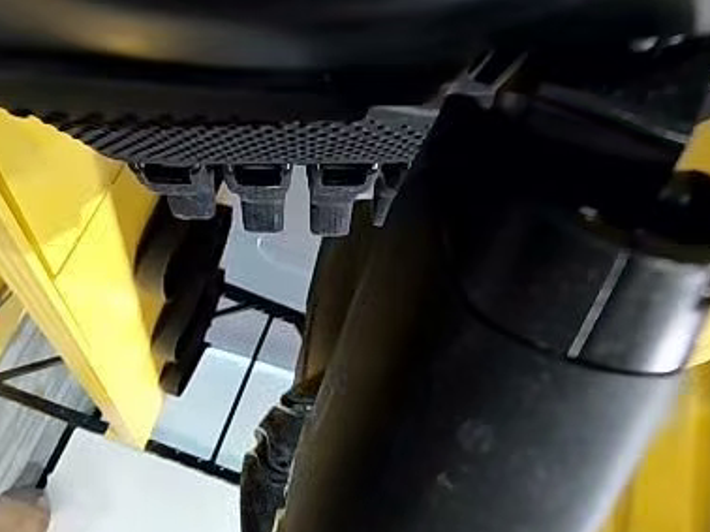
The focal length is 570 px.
* **the spot at pixel (528,429) camera range:** 6.5cm.
* **the spot at pixel (566,508) distance to camera:** 7.0cm.
* **the spot at pixel (331,19) to the spot at pixel (487,499) dist:** 5.7cm.
